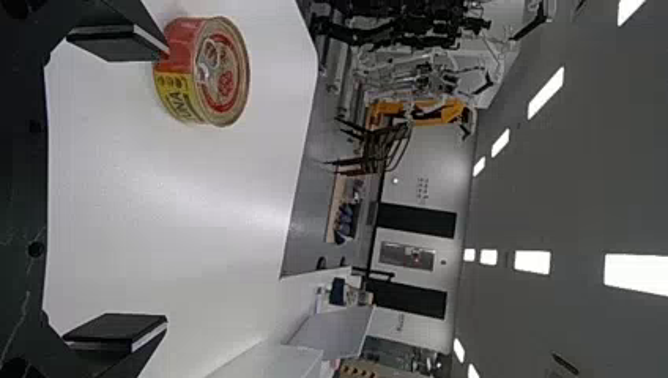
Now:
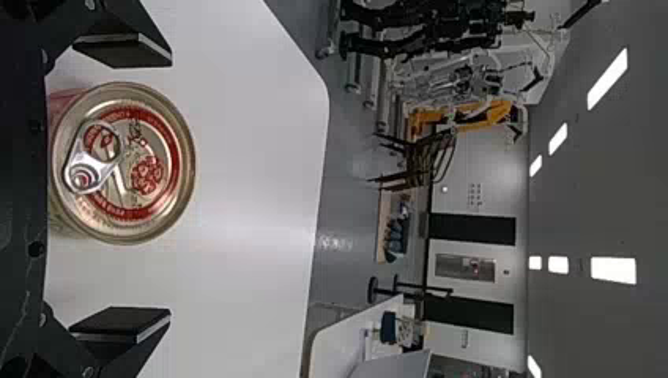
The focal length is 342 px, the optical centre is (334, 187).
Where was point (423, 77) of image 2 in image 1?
[386, 69]
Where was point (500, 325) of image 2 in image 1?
[433, 310]
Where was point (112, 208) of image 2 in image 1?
[209, 98]
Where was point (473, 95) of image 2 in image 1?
[430, 92]
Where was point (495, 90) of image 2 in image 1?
[450, 89]
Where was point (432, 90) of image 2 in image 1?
[394, 82]
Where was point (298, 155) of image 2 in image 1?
[292, 106]
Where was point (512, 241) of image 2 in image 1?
[451, 234]
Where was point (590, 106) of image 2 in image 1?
[529, 115]
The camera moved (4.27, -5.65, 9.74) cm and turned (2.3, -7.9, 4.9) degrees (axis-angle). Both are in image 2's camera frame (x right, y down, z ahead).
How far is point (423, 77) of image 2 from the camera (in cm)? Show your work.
In image 1: (386, 69)
Lens distortion: small
Without the rotation = (386, 69) rotated by (-2.3, 7.9, -4.9) degrees = (424, 75)
Disparity in y = 75 - 77 = -2 px, too small to triangulate
Depth ≈ 417.9 cm
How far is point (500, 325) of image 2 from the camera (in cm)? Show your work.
In image 1: (433, 310)
Lens distortion: small
Without the rotation = (433, 310) rotated by (-2.3, 7.9, -4.9) degrees = (500, 321)
Disparity in y = 321 - 325 = -4 px, too small to triangulate
Depth ≈ 780.5 cm
